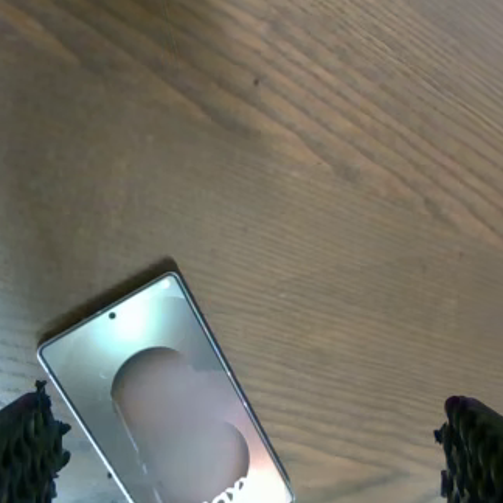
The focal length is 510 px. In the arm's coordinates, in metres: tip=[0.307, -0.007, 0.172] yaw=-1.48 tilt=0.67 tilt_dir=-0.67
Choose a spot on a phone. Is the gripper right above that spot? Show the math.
Phone: pixel (138, 368)
Spot straight below the gripper: (91, 315)
Offset right in the picture ≈ 0.025 m
Offset up in the picture ≈ -0.029 m
Picture right, in the arm's axes = (cos(yaw), sin(yaw)) = (cos(-1.48), sin(-1.48)) = (0.091, -0.996)
Picture up, in the arm's axes = (-sin(yaw), cos(yaw)) = (0.996, 0.091)
Move = offset right · picture right + offset up · picture up = 0.025 · (0.091, -0.996) + (-0.029) · (0.996, 0.091) = (-0.027, -0.028) m
New position = tip + move = (0.307, -0.007) + (-0.027, -0.028) = (0.280, -0.035) m
Distance to move = √((-0.027)² + (-0.028)²) = 0.039 m
Lined up (within 0.02 m)? 0.039 ≥ 0.02, so no
